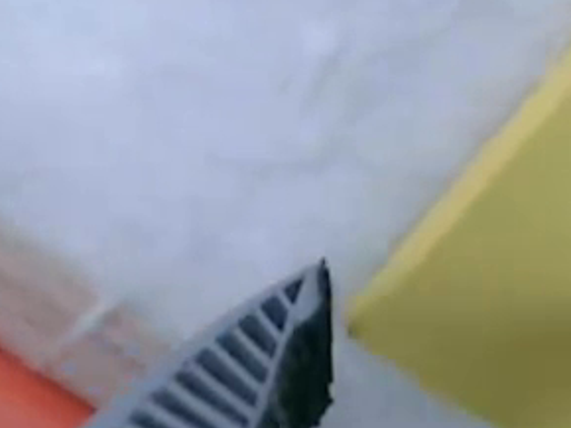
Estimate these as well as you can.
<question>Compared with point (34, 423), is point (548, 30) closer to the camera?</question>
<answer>yep</answer>
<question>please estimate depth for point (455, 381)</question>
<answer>about 13.0 cm</answer>
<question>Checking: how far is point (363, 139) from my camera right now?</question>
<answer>about 11.7 cm</answer>
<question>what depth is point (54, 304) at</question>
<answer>about 13.2 cm</answer>
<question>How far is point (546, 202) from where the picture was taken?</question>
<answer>about 11.6 cm</answer>
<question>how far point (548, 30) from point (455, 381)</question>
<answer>about 5.3 cm</answer>
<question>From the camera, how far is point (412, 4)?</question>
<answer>about 10.9 cm</answer>
